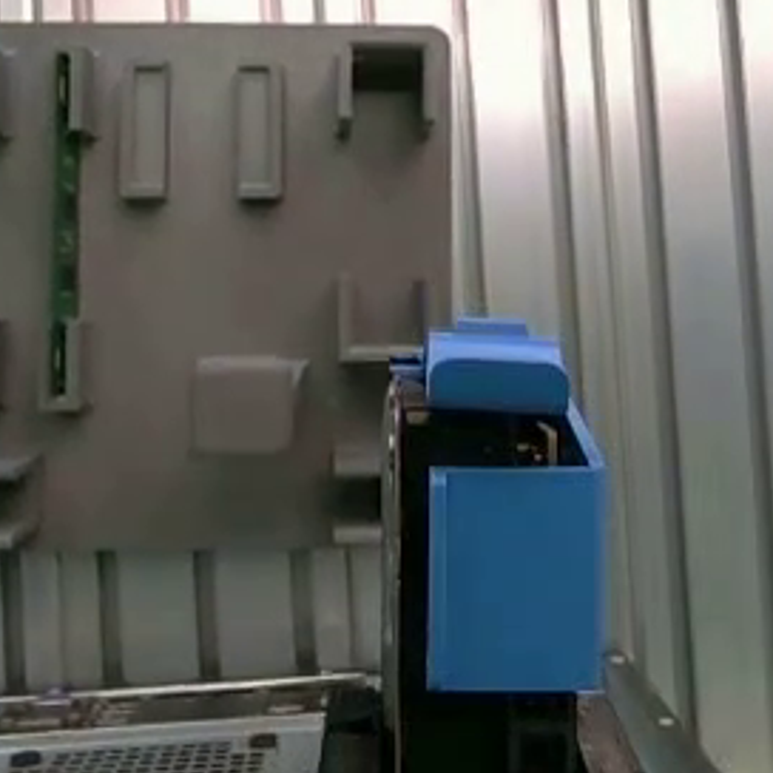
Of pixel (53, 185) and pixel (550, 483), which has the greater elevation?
pixel (550, 483)
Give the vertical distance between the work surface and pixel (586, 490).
about 35.0 cm
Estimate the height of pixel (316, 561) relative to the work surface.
about 0.0 cm
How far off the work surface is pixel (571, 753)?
about 34.8 cm
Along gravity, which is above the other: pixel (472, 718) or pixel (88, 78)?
pixel (472, 718)
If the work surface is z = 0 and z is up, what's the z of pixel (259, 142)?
about 1.5 cm
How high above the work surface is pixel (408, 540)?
about 34.3 cm
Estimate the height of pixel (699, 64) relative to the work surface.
about 0.0 cm
